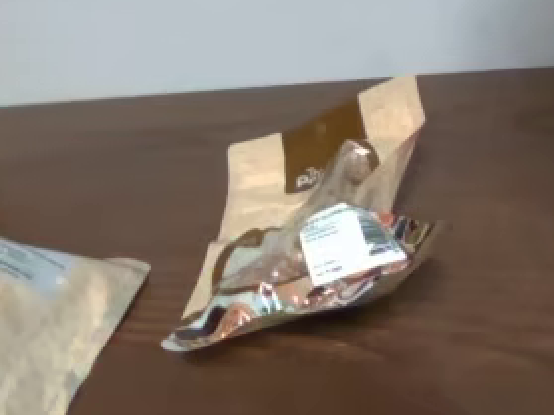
Input: Work out how far point column 366, row 330 is from the camera's viewpoint.
A) 34.8 centimeters
B) 23.9 centimeters
Output: A
Input: Do you think point column 435, row 376 or point column 108, row 128 is closer to the camera?
A) point column 108, row 128
B) point column 435, row 376
Output: B
Input: depth check: point column 56, row 114 vs point column 14, row 183, which is farther
A) point column 14, row 183
B) point column 56, row 114
Output: B
